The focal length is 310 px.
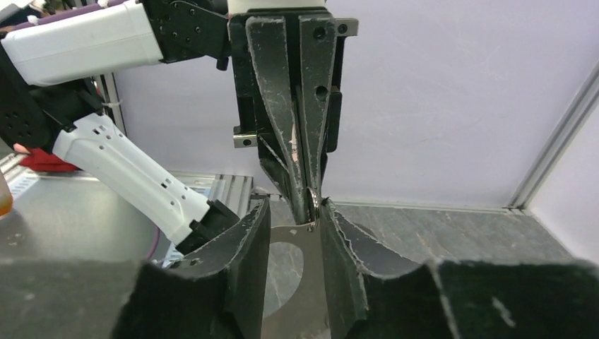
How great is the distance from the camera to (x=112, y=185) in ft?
1.28

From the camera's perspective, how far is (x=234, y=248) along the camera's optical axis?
0.283ft

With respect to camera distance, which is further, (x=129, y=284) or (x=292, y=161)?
(x=292, y=161)

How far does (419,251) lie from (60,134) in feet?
2.04

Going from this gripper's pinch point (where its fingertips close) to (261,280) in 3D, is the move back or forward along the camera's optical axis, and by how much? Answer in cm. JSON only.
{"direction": "back", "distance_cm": 2.4}

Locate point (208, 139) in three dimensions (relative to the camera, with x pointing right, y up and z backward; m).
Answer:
(-0.208, 0.072, -0.706)

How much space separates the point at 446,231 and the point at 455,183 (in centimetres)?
17.7

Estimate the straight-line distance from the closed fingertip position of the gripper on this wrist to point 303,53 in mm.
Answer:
86

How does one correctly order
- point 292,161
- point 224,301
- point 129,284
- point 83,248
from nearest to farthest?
point 129,284, point 224,301, point 292,161, point 83,248

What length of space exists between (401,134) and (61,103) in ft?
2.06

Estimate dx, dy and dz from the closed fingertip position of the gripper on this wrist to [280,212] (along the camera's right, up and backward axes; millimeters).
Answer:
(-36, -76, -520)

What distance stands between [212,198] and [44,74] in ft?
1.33

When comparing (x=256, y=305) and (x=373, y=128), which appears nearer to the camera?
(x=256, y=305)

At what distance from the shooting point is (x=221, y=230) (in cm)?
42.4

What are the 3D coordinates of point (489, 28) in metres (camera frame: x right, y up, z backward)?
(0.371, 0.276, -0.588)

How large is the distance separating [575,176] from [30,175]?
1226 mm

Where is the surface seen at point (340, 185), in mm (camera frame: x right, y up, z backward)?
(110, -38, -785)

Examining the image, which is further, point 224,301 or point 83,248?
point 83,248

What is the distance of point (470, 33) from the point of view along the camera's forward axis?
592 mm

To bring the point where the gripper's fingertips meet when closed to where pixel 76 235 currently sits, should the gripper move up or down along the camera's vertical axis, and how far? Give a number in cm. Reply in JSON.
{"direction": "down", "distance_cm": 10.2}

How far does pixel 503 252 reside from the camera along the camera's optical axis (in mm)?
645

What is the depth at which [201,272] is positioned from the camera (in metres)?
0.06

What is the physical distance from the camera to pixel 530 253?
653 mm

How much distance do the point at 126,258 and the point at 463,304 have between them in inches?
23.59

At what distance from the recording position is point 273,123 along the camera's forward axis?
0.18 meters

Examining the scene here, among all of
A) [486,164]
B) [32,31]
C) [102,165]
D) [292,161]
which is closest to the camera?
[292,161]

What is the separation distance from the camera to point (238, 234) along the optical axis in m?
0.10
